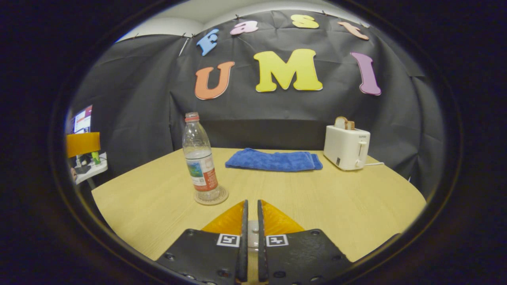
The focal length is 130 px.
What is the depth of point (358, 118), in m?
0.505
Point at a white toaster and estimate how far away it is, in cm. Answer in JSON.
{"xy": [346, 147], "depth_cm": 37.9}
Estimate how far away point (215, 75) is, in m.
0.735
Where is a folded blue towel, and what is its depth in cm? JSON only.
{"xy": [273, 160], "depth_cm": 51.1}
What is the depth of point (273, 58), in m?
0.563
